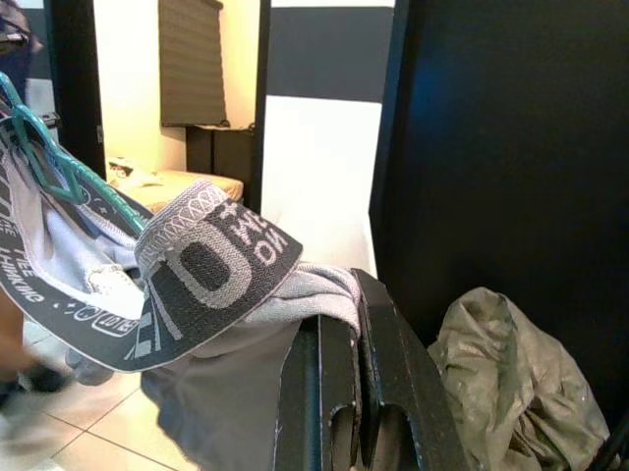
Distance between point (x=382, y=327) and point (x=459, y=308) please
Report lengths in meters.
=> I get 0.999 m.
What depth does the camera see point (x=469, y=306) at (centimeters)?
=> Maybe 101.9 cm.
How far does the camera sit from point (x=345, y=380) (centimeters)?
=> I'd say 7.0 cm.
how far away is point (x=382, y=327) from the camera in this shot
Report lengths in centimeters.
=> That's 7.7 cm.
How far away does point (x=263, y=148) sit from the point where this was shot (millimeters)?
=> The camera is 1164 mm from point (x=263, y=148).
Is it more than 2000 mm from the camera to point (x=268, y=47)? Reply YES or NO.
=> NO
